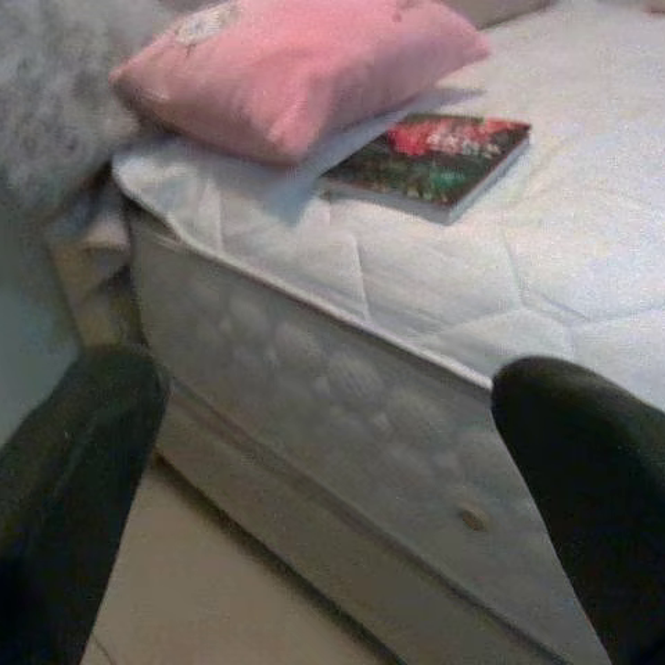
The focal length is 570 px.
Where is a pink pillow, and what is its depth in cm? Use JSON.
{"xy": [255, 76], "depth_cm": 51.8}
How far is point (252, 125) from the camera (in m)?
0.53
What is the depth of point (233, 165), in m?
0.61
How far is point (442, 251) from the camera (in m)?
0.46
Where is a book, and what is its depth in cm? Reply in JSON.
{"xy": [431, 165], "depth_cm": 54.2}
